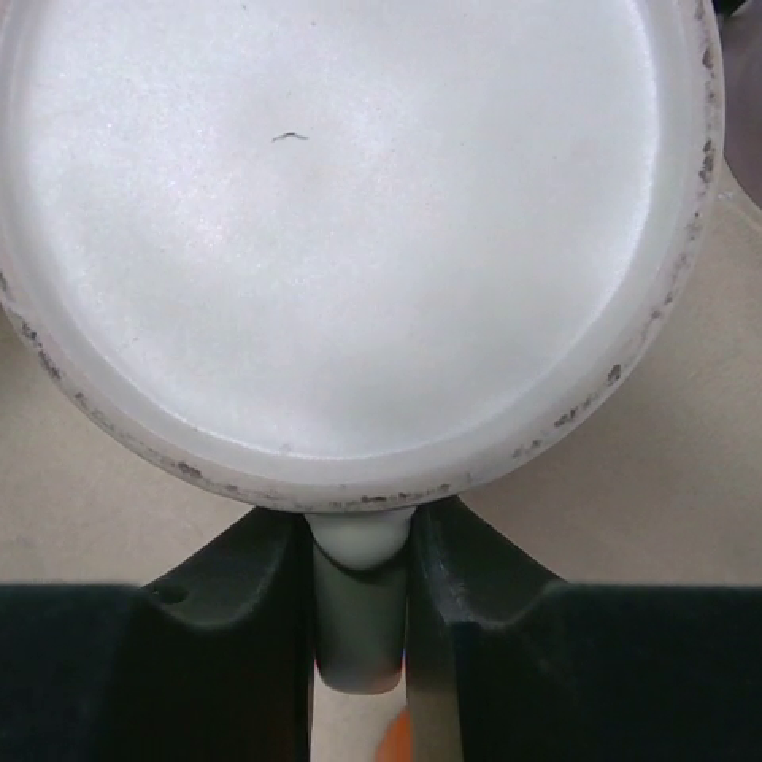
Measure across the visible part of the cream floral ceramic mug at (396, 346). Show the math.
Actual size: about 8.1 cm
Endpoints: (30, 346), (645, 346)
Apparent size = 645 - 30 = 615 px
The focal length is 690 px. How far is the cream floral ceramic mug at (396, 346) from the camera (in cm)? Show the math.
Distance from the camera = focal length * actual size / apparent size = 690 * 8.1 / 615 = 9.1 cm
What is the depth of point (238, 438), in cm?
9.2
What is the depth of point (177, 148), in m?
0.089
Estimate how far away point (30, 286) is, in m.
0.092
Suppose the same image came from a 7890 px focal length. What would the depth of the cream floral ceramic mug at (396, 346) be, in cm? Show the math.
Distance from the camera = focal length * actual size / apparent size = 7890 * 8.1 / 615 = 103.9 cm
